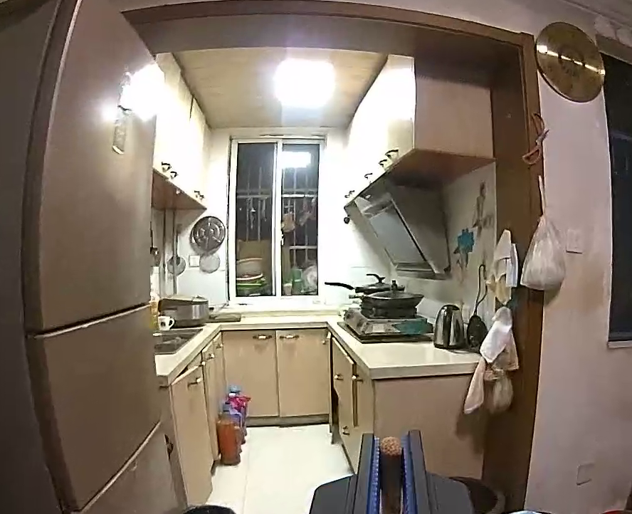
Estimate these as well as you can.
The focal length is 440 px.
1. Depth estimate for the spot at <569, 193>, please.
145.7 cm
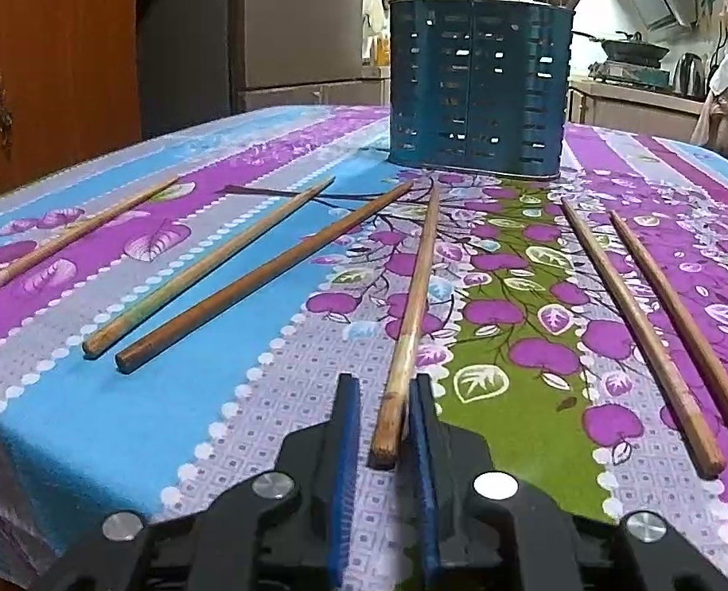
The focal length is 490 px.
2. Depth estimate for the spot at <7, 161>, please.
70.6 cm
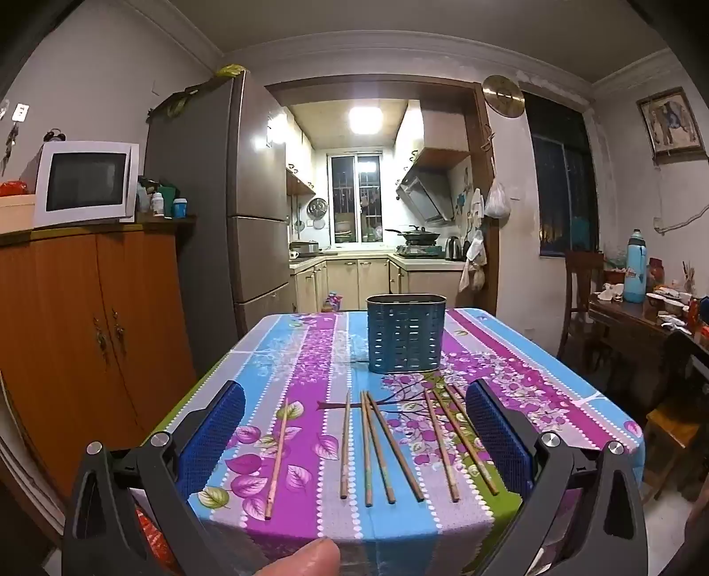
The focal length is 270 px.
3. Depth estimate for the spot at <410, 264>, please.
191.1 cm
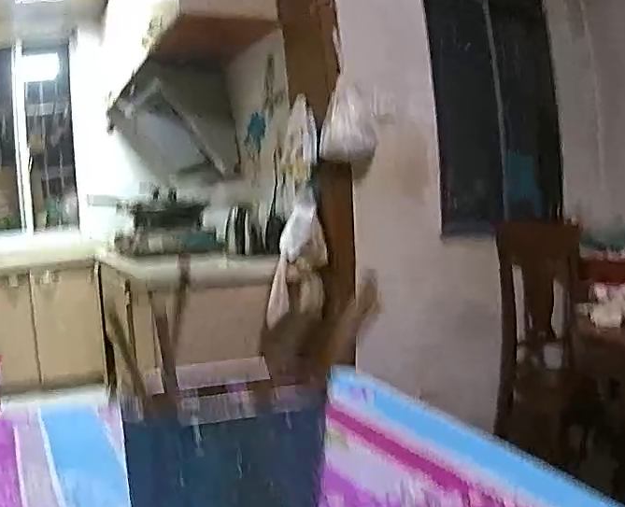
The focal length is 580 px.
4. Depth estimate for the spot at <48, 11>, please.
310.2 cm
